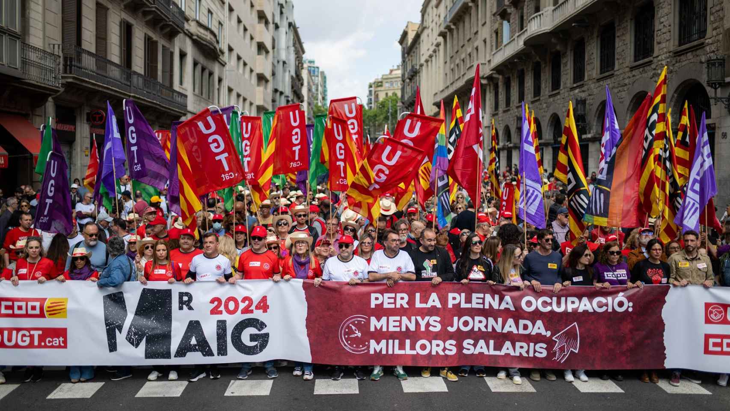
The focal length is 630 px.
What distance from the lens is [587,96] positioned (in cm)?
2645

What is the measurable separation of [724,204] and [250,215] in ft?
39.5

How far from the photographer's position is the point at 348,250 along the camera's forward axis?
719 cm

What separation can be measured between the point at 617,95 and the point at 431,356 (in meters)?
19.3

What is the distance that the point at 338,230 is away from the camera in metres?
10.2

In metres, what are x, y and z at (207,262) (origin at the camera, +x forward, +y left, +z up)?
(7.10, 1.78, -0.65)

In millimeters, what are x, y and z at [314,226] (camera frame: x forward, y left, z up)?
(10711, 867, -362)

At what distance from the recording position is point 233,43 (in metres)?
43.6

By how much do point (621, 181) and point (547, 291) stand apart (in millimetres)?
2450

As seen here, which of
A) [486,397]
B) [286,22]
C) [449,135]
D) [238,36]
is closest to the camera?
[486,397]

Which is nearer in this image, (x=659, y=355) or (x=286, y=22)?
(x=659, y=355)

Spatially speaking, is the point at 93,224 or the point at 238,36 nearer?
the point at 93,224

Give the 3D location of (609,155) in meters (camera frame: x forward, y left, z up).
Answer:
(10.12, -3.94, 0.81)

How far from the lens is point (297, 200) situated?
632 inches

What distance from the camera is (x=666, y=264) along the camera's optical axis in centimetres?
730

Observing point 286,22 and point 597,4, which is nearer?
point 597,4

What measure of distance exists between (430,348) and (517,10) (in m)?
32.6

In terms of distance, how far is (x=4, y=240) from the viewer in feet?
35.2

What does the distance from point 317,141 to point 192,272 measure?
287 inches

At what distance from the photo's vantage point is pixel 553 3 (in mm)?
30016

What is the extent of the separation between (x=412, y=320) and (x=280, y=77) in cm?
6176

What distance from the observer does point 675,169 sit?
9883mm

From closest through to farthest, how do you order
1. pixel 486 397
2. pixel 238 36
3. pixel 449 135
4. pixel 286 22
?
pixel 486 397
pixel 449 135
pixel 238 36
pixel 286 22
